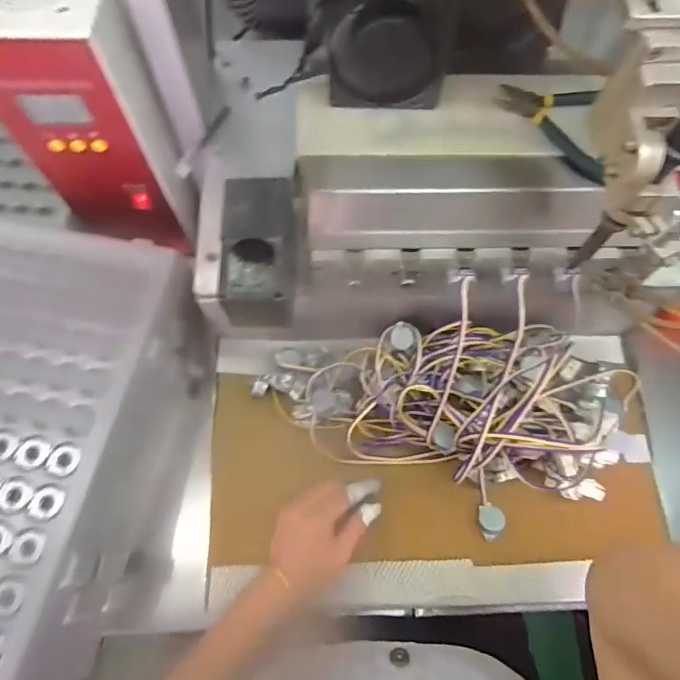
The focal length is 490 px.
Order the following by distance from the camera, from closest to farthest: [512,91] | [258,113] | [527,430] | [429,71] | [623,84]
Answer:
[623,84]
[429,71]
[512,91]
[527,430]
[258,113]

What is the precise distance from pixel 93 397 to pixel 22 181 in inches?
15.73

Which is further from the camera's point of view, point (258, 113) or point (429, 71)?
point (258, 113)

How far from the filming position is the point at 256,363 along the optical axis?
52.6 cm

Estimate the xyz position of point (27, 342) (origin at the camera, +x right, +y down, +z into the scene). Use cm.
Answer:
(-30.2, 0.3, 47.2)

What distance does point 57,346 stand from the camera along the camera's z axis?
0.47 meters

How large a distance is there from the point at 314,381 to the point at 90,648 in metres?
0.33

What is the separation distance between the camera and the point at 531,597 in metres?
0.47

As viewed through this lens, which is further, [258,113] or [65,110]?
[258,113]

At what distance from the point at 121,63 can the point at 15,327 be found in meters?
0.27

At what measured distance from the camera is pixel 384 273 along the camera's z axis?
40.2 centimetres

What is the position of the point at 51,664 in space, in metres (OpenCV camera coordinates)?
(-0.234, 0.264, 0.395)

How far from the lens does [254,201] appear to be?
0.41m

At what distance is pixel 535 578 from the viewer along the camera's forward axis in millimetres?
472

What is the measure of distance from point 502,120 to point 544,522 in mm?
382

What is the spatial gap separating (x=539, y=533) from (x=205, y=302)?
397 mm

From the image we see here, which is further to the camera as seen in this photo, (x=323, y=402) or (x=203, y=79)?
(x=203, y=79)

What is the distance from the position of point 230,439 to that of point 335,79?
35.0cm

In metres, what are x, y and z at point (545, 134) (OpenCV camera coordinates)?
(0.169, -0.169, 0.400)

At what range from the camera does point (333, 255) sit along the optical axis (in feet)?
1.28

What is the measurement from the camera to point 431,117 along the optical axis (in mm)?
418

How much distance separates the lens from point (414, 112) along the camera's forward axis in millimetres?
415

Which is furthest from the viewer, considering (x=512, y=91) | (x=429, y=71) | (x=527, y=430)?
(x=527, y=430)
